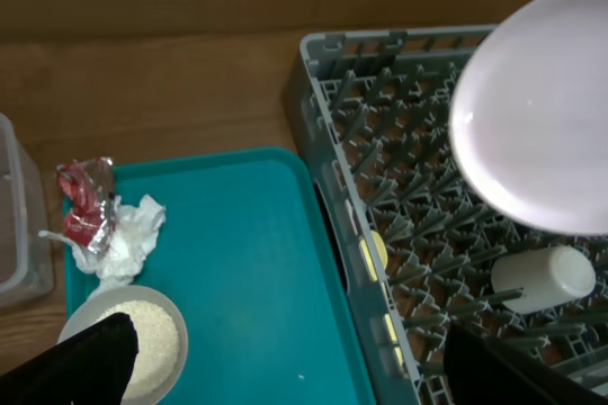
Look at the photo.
lateral correction for the bowl at (134, 293): Left
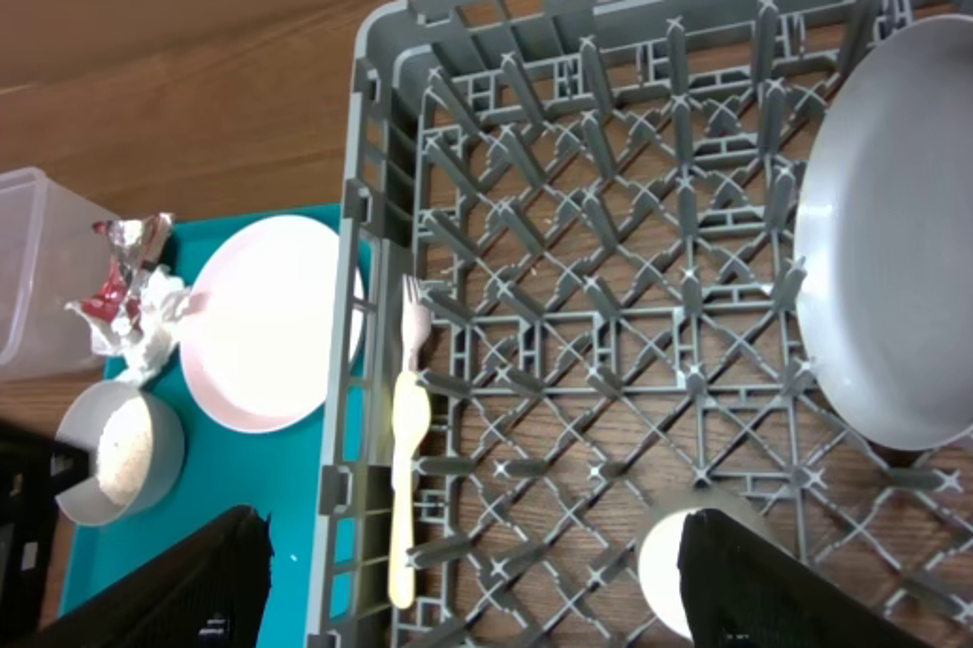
lateral correction for the grey rack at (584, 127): Right
